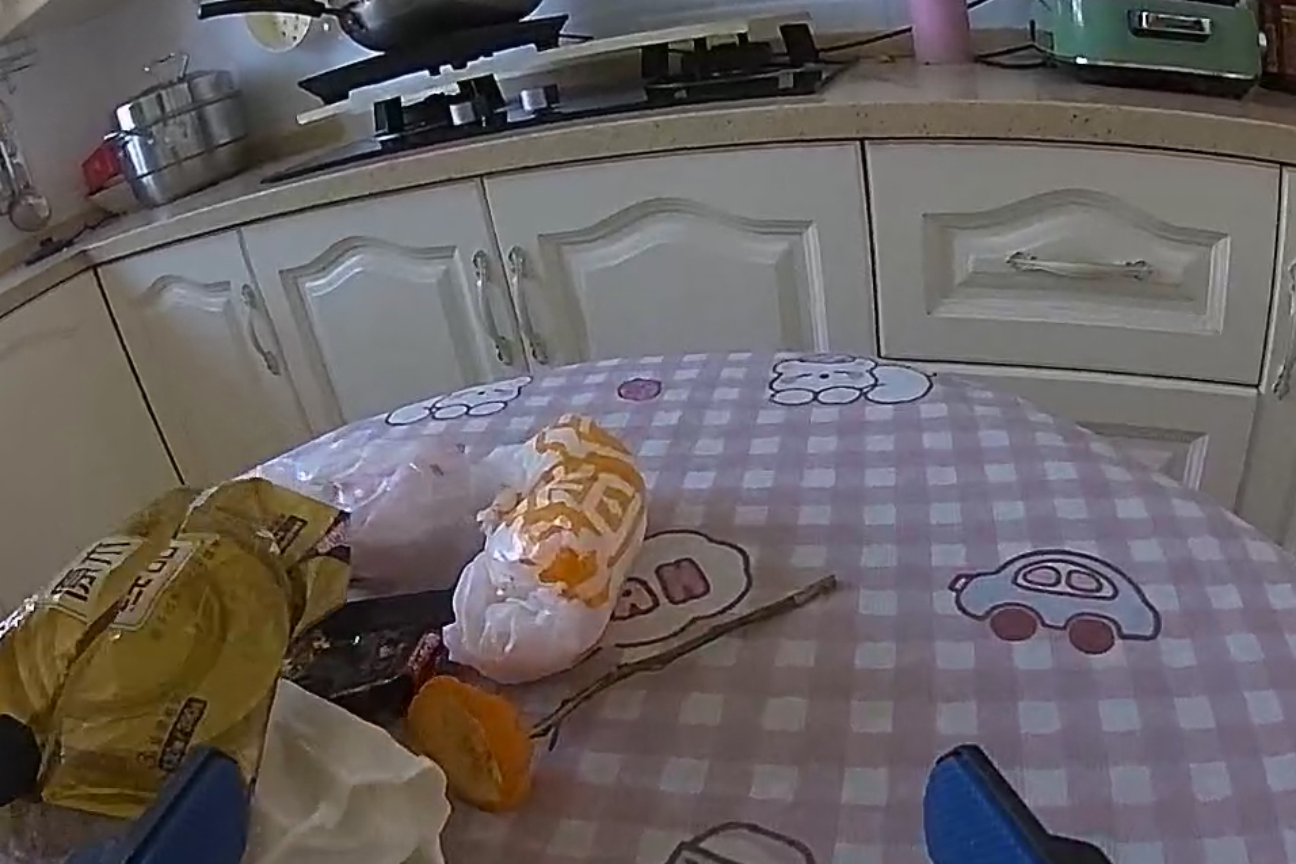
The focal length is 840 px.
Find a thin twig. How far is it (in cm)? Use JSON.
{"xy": [681, 640], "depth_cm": 26.1}
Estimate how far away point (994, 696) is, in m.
0.211
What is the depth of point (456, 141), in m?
0.902
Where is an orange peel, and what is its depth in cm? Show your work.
Location: (471, 735)
Edges: (426, 681), (522, 801)
Apparent size = √((522 - 426)² + (801 - 681)²) = 154 px
Actual size ≈ 4.0 cm
Depth = focal length · actual size / apparent size = 840 · 4.0 / 154 = 21.8 cm
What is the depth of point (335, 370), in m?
1.118
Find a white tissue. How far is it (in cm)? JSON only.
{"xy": [342, 817], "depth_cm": 17.8}
